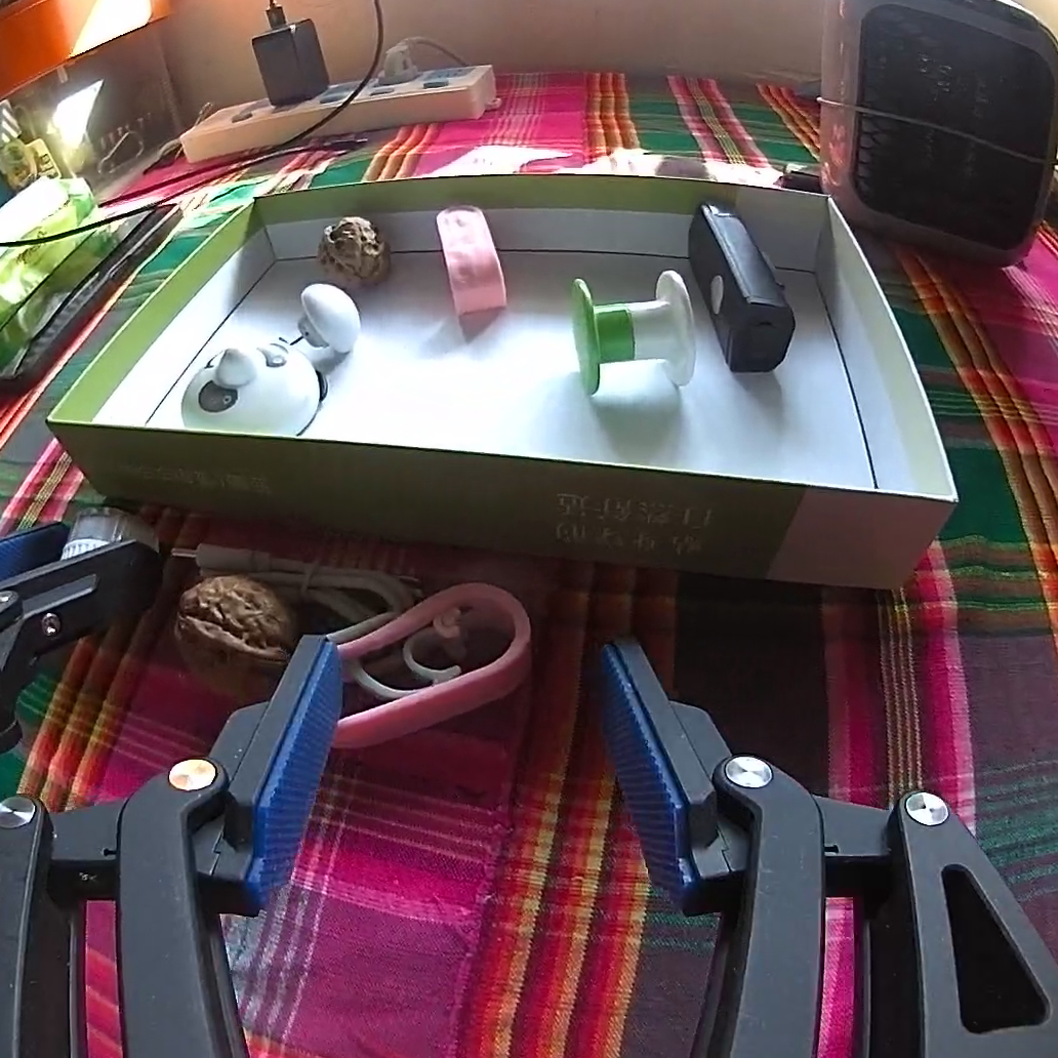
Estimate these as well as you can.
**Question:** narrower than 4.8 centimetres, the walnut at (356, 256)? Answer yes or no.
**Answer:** Yes

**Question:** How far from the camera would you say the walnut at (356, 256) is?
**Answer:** 22.1 centimetres

